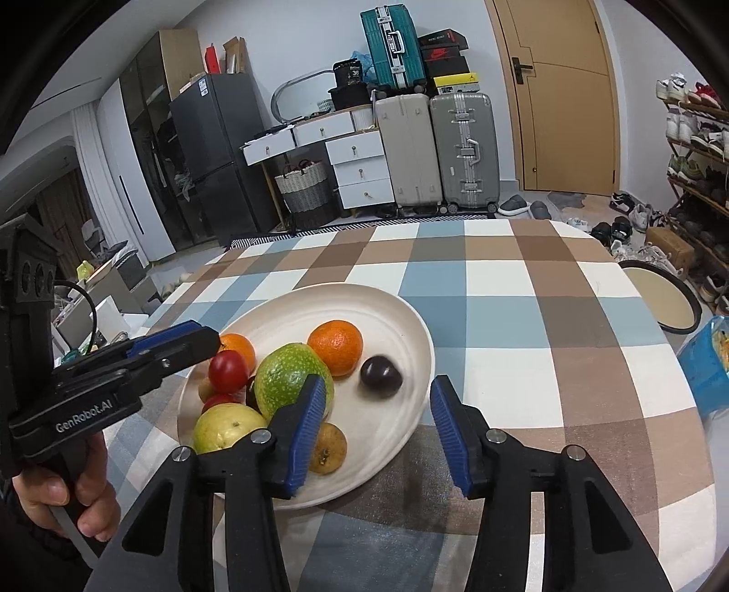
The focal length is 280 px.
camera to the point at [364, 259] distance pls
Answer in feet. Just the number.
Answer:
1.2
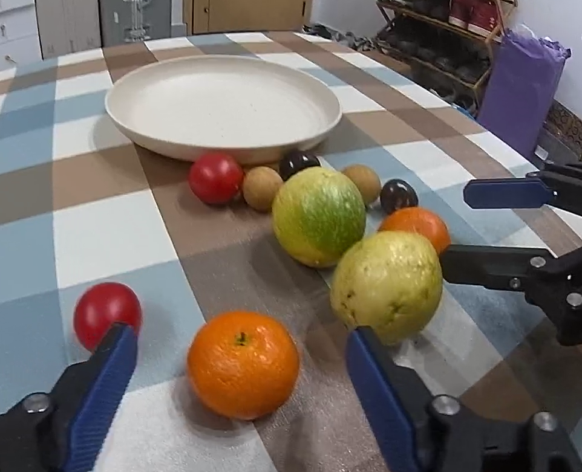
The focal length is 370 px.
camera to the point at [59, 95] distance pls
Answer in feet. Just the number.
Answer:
1.2
